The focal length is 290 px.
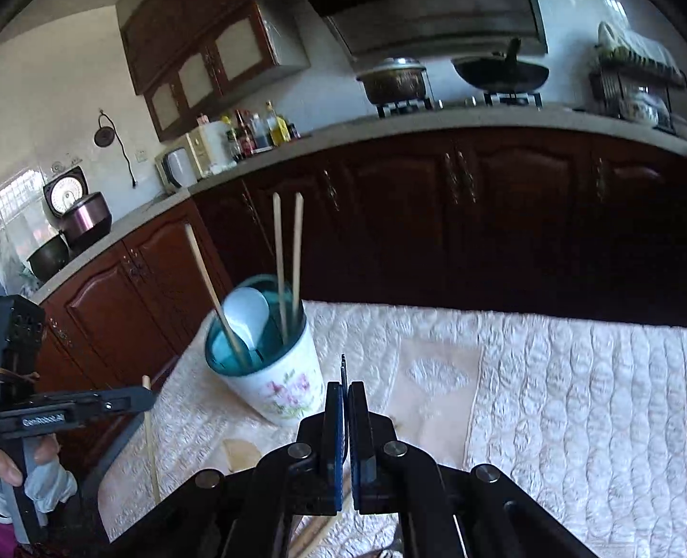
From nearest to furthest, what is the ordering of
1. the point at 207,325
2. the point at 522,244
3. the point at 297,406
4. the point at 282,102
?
1. the point at 297,406
2. the point at 207,325
3. the point at 522,244
4. the point at 282,102

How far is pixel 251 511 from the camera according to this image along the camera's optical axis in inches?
1.95

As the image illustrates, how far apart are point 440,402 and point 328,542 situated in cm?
18.6

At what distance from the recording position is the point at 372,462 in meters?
0.070

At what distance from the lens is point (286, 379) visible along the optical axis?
0.905 ft

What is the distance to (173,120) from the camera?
1425mm

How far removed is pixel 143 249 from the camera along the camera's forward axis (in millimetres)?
1092

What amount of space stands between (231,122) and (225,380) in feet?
4.825

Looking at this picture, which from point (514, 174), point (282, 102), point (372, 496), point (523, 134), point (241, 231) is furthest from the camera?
point (282, 102)

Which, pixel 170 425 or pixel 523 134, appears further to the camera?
pixel 523 134

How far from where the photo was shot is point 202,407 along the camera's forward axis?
1.204 ft

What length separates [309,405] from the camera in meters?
0.318

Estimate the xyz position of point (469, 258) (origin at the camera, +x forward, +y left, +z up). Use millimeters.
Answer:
(881, -401, 74)

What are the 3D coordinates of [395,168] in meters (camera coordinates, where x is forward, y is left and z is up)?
(0.839, -0.156, 0.337)

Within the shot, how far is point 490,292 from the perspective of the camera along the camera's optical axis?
904mm

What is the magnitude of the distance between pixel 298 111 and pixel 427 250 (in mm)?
1083

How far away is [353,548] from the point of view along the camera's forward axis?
0.176m

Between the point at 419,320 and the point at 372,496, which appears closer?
the point at 372,496

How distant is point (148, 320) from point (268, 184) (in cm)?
80.1

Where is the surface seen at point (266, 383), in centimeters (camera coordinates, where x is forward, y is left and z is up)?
(26.7, 7.5, -10.1)

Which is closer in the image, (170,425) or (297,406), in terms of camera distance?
(297,406)

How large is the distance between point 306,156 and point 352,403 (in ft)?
3.190

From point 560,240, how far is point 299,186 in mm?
878
